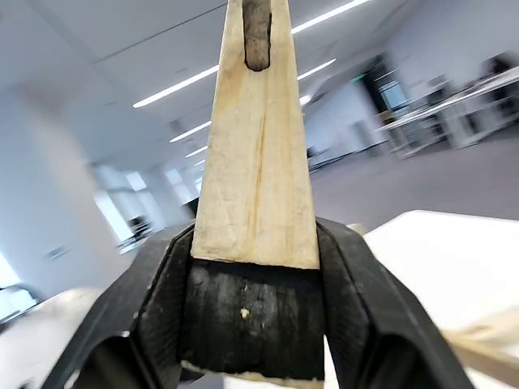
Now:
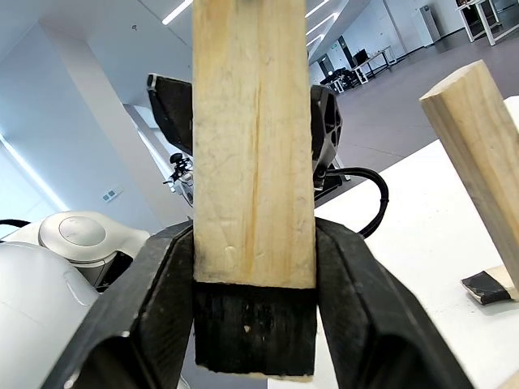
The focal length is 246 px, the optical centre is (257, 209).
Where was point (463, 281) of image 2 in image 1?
hidden
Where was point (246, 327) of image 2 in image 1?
moved
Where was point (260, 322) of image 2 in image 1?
moved
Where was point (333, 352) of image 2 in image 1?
on the gripper
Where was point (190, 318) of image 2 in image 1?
on the gripper
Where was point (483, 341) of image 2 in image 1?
out of view
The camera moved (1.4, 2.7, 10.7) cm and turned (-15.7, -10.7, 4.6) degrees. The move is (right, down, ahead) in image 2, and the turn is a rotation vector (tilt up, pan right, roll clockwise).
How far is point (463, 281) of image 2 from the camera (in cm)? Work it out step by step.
Same point in image 1: hidden, so can't triangulate
Estimated depth ≈ 27.4 cm
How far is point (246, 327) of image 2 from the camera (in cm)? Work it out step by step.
Same point in image 1: it moved, so can't triangulate
Estimated depth ≈ 8.0 cm
